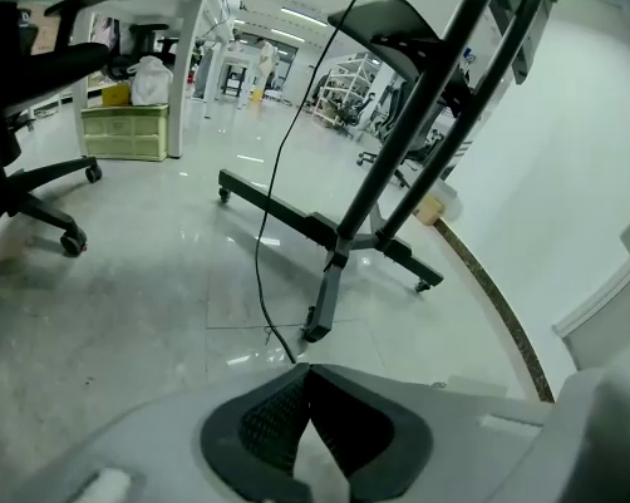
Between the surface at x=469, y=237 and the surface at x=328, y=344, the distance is 146.9 cm.
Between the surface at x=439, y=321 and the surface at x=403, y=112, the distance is 69.3 cm.
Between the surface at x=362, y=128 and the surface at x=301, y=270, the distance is 448.5 cm.
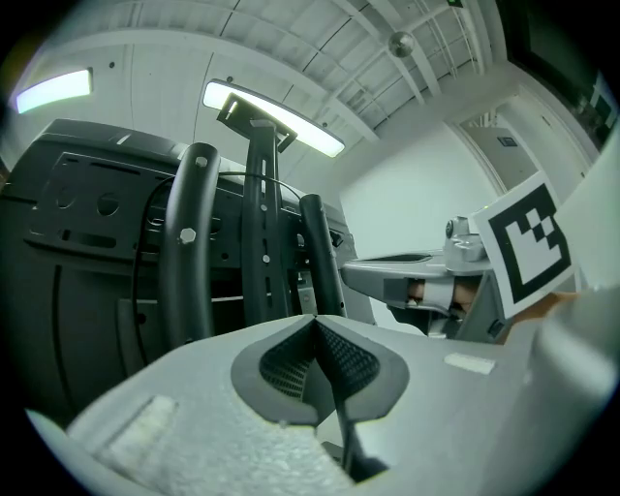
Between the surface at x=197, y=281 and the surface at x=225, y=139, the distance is 176.8 cm.
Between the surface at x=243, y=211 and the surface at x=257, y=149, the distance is 16.1 cm.
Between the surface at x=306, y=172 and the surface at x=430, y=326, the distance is 215.5 cm.
